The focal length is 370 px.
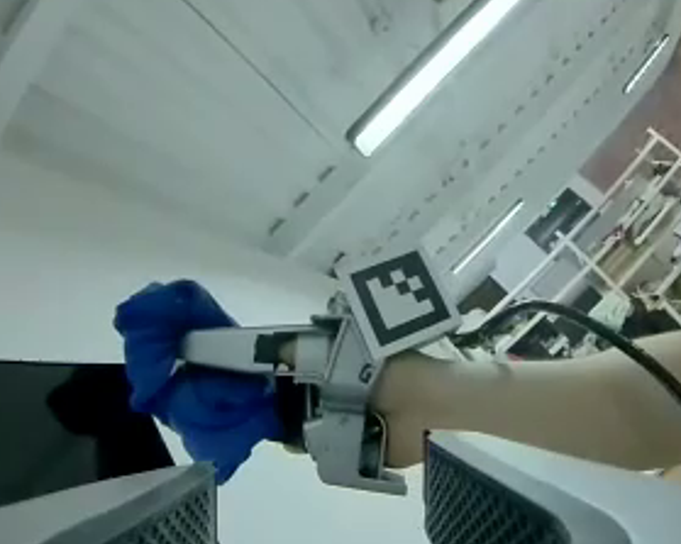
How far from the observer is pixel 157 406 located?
9.27 inches

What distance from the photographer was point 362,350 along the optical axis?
0.223 metres

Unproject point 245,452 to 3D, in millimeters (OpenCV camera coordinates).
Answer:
(-65, 126, 235)

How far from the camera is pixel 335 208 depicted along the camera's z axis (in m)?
2.160

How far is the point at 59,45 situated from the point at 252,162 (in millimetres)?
1016

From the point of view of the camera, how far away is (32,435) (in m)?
0.162

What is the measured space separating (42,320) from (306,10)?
142.9 centimetres

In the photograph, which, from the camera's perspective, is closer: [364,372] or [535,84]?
[364,372]

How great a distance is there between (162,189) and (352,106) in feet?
3.530

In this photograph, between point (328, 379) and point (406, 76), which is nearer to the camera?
point (328, 379)

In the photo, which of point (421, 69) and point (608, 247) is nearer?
point (421, 69)

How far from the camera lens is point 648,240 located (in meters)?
3.792

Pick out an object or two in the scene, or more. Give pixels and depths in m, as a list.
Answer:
- cloth (186, 396): 0.234 m

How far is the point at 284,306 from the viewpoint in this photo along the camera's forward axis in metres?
1.783

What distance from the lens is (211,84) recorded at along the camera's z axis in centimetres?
130.4

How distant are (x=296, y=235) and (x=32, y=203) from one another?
4.980ft

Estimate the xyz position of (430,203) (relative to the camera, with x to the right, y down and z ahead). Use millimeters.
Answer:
(874, -659, 3472)

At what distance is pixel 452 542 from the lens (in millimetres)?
99
